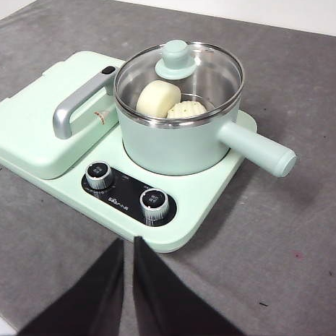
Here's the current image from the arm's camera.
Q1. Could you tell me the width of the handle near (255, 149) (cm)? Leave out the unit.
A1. 2.8

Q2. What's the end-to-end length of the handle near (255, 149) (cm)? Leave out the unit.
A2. 8.5

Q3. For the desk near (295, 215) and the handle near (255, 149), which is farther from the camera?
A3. desk

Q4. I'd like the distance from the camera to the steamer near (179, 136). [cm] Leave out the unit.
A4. 36.4

